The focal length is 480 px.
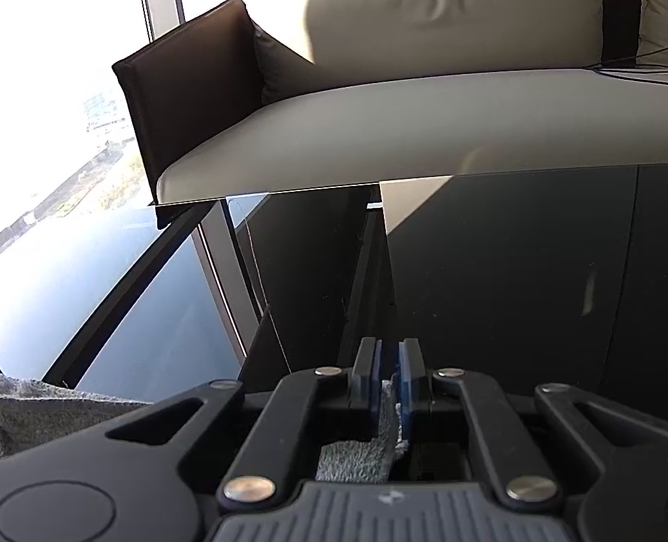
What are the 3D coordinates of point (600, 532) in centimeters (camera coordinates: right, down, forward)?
(3.0, 3.2, 4.4)

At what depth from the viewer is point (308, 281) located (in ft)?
1.071

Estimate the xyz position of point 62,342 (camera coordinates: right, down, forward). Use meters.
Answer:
(-0.208, 0.056, 0.319)

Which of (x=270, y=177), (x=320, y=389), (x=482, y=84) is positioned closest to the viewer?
(x=320, y=389)

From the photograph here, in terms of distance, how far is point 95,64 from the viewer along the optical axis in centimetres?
172.8

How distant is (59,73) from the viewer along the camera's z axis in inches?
59.53

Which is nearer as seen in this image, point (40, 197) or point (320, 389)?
point (320, 389)

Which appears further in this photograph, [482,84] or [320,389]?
[482,84]

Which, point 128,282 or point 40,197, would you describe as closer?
point 128,282

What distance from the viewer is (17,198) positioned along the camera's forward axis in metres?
1.322

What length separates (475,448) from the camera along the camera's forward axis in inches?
2.80

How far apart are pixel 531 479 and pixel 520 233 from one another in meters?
0.292

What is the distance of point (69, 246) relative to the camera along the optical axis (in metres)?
0.469

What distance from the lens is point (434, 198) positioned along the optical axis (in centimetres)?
39.8

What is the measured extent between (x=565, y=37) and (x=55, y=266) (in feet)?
3.931

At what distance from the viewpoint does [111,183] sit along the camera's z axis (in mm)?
1841

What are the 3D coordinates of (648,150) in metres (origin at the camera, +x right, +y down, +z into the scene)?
(0.491, -0.189, 0.618)

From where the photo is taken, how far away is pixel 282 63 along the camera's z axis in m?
1.169

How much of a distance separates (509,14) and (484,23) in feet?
0.231

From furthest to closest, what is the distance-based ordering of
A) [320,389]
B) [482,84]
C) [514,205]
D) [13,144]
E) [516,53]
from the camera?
[13,144] > [516,53] > [482,84] > [514,205] > [320,389]

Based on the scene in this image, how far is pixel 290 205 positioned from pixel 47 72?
62.96 inches

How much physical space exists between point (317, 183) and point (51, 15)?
1.548 metres

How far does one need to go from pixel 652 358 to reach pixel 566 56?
44.25 inches
